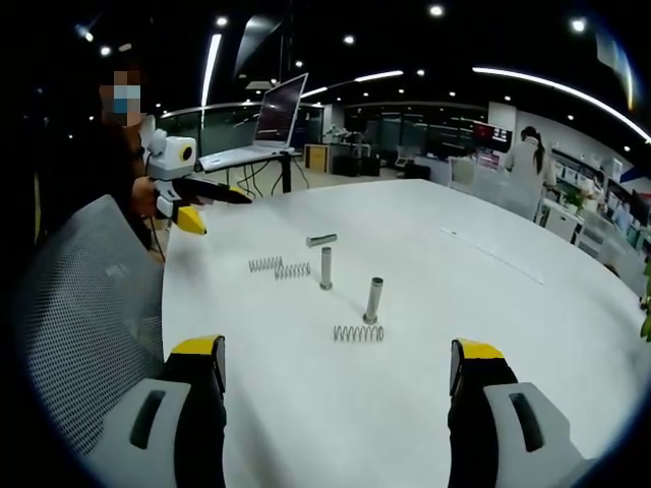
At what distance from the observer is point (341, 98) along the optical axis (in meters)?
5.01

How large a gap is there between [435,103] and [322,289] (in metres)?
6.04

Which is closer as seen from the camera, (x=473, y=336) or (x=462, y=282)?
(x=473, y=336)

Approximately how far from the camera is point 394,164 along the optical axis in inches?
198.13

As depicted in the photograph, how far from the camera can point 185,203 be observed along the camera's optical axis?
0.21m

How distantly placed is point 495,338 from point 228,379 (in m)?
0.30

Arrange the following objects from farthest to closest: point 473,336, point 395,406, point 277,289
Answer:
point 277,289 → point 473,336 → point 395,406

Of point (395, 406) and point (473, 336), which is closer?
point (395, 406)

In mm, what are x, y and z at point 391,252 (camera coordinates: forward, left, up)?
(375, -102, -7)

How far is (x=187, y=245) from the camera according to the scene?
0.37m

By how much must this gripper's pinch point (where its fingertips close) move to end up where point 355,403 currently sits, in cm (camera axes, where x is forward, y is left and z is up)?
(2.3, -1.4, -6.9)

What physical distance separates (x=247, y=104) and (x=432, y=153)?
5007mm

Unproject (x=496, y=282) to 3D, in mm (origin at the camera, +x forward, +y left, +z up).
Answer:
(297, -287, -59)

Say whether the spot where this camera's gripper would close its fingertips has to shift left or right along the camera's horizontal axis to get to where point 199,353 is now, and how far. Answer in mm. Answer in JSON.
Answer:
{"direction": "left", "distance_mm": 56}

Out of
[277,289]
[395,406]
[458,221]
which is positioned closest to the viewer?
[395,406]

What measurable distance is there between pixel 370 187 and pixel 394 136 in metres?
5.13

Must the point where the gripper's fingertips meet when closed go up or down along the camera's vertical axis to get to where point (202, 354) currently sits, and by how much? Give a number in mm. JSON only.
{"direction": "up", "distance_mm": 21}

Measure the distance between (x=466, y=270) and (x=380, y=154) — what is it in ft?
18.34

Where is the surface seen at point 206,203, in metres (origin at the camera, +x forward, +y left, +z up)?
(0.321, 0.219, 0.077)

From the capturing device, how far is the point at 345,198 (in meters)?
0.66

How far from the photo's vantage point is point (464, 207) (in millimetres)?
685

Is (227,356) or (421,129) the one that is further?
(421,129)

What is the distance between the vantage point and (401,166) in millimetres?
4768

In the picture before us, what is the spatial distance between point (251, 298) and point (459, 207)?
725mm

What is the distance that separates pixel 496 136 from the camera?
83.83 inches

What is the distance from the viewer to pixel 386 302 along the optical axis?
0.26m

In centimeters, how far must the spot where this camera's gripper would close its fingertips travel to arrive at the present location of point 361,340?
9.5
